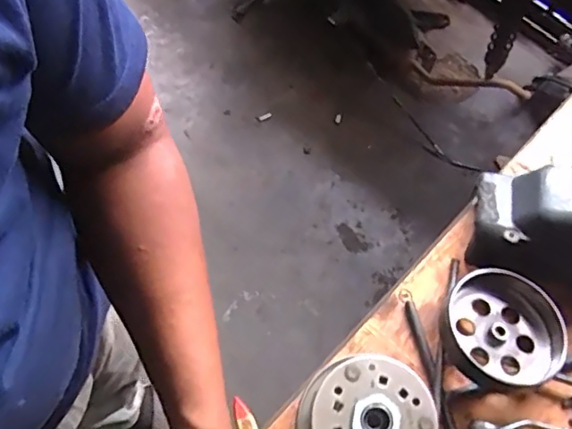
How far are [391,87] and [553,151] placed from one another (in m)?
0.85

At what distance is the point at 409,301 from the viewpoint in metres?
0.58

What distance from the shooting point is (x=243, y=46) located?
5.255 ft

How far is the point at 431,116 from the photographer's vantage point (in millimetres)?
1549

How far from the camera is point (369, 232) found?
1.40 metres

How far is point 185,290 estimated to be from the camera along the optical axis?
1.358 ft

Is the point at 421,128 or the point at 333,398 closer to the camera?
the point at 333,398

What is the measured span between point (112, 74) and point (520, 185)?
417 mm

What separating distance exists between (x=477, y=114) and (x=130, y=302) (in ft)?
4.30

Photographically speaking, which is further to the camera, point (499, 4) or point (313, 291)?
point (499, 4)

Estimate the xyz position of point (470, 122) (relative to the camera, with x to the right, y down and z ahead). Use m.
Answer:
(0.498, -0.248, 1.524)

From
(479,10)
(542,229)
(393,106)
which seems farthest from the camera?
(479,10)

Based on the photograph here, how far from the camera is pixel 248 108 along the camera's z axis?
1.52 meters

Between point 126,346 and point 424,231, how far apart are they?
845 mm

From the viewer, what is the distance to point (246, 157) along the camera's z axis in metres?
1.48

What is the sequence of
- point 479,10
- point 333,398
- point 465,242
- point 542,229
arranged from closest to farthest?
point 333,398
point 542,229
point 465,242
point 479,10

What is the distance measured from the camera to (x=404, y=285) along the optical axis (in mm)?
590

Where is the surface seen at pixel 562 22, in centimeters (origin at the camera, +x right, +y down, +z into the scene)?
(72.9, -50.5, 147.2)

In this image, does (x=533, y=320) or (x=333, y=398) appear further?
(x=533, y=320)

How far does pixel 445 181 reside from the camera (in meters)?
1.43

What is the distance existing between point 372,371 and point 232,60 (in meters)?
1.25

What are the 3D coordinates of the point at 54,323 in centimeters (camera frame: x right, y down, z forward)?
(-14.8, 7.0, 37.9)

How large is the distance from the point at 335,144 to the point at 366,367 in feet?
3.46
